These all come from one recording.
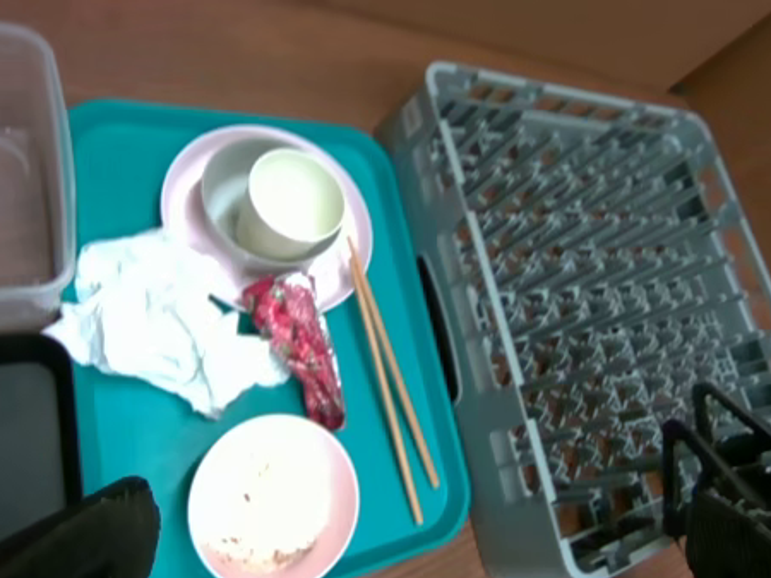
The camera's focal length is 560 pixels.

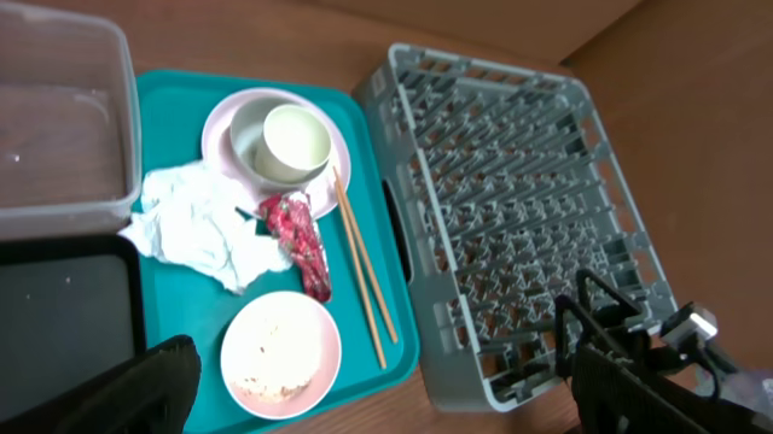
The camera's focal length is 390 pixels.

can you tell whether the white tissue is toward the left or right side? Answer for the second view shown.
left
